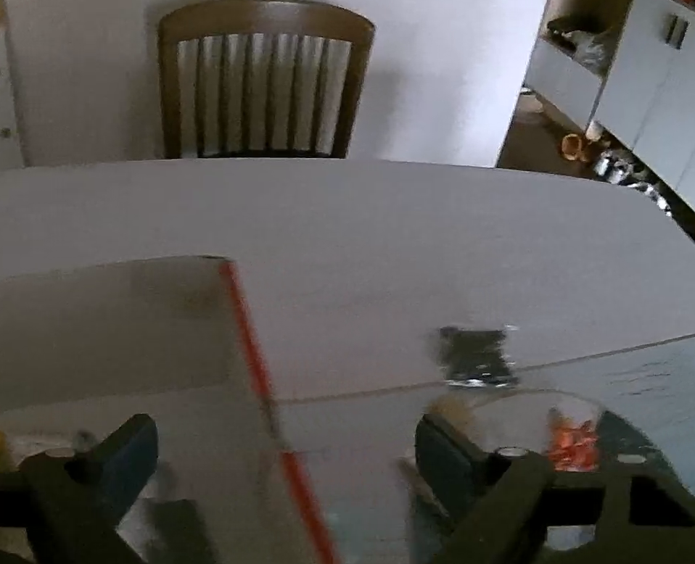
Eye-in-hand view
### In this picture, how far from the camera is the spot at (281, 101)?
113.8 cm.

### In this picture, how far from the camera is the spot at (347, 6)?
109.6 cm.

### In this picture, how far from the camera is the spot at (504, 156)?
244.6 cm.

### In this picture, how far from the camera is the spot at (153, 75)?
106.6 cm.

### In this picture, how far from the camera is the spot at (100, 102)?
106.1 cm.

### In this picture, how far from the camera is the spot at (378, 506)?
30.9 cm.

